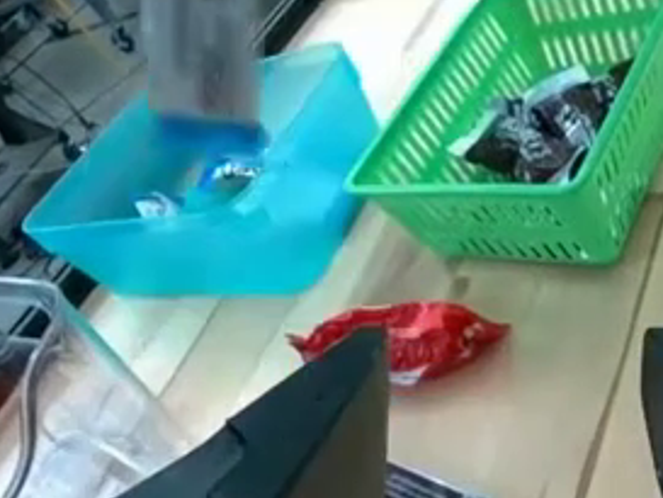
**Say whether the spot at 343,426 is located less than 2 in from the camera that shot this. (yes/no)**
No.

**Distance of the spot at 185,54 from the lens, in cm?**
21.4 cm or so.

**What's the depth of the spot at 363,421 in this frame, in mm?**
Somewhere near 86 mm.

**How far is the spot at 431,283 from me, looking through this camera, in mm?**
It's about 344 mm away.

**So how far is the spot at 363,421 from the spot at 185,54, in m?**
I get 0.152 m.

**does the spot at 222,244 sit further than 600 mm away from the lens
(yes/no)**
No.

